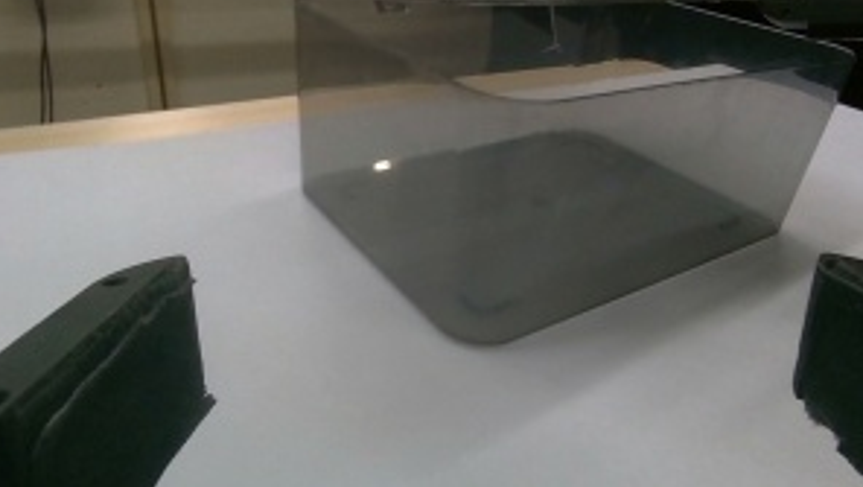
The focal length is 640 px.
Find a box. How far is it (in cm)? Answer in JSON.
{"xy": [543, 182], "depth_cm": 21.0}
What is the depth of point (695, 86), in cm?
22.9
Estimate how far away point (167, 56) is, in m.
1.415
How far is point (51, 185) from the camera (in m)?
0.316
